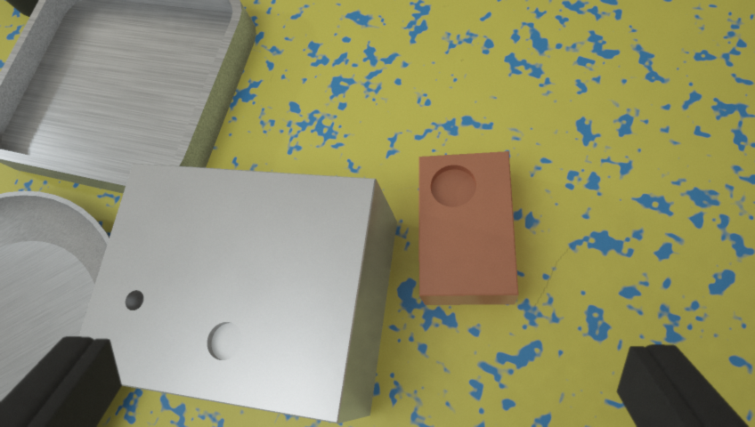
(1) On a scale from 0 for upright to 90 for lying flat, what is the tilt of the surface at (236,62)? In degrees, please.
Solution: 0
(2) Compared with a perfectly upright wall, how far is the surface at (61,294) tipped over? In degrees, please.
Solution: 90
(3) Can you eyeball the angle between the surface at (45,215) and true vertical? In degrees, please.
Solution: 62
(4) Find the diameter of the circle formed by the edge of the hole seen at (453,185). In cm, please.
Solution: 2
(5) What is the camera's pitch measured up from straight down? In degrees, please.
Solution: 22
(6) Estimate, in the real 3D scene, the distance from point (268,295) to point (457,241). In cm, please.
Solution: 8
